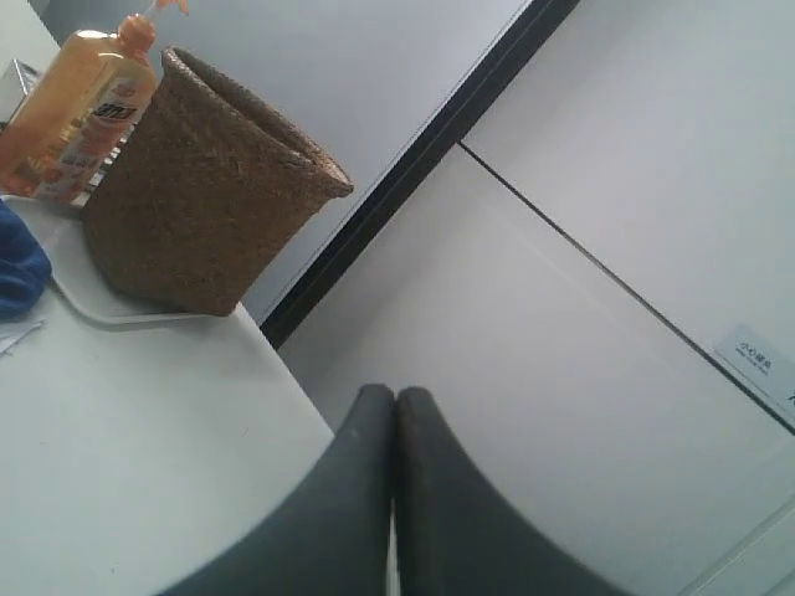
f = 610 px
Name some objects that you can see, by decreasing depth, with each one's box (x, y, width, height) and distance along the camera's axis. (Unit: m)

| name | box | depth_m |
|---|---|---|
| white plastic tray | [2, 195, 205, 130] | 0.708 |
| orange soap bottle | [0, 0, 188, 202] | 0.691 |
| brown flower pot | [83, 48, 270, 267] | 0.653 |

